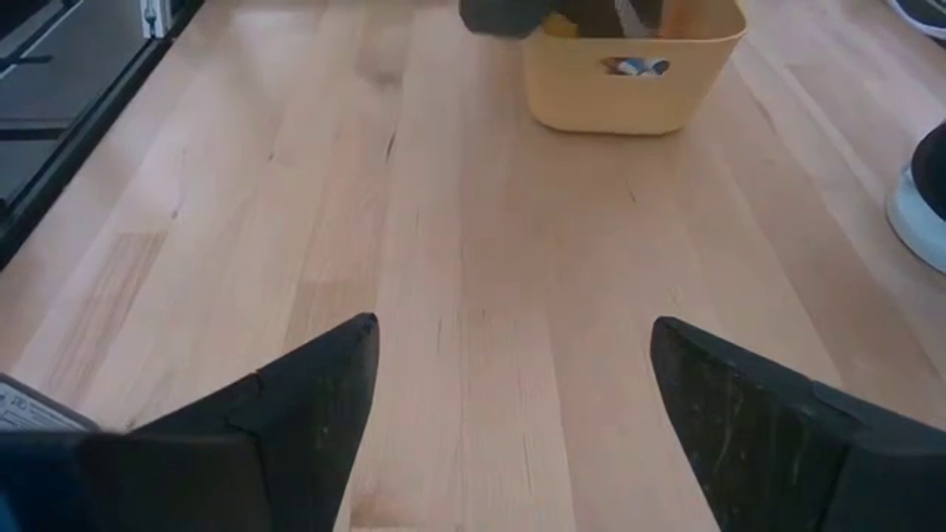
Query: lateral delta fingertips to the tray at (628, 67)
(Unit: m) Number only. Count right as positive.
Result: +0.089
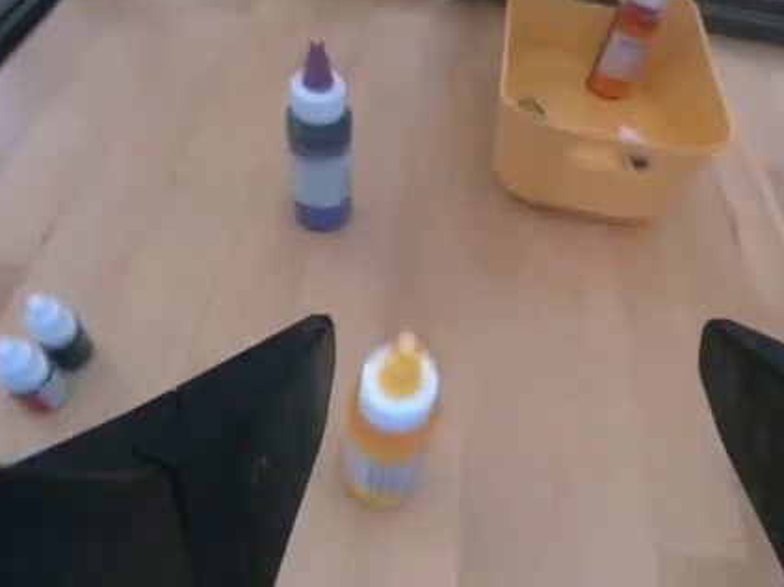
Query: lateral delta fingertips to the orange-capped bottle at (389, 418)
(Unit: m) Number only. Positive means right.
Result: -0.033
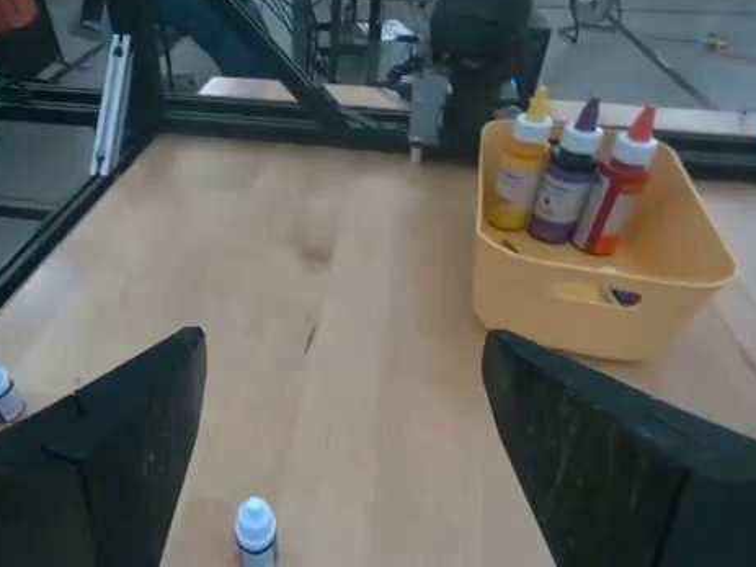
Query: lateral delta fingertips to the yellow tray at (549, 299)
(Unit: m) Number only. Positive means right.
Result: +0.135
